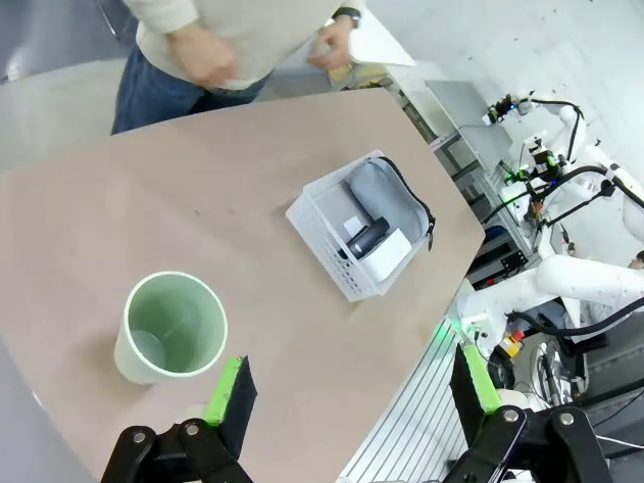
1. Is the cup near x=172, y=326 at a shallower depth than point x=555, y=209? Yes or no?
yes
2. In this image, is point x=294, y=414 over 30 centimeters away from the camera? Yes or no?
yes
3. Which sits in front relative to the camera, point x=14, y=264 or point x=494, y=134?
point x=14, y=264
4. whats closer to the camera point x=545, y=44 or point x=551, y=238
point x=551, y=238
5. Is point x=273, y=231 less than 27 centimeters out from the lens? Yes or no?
no
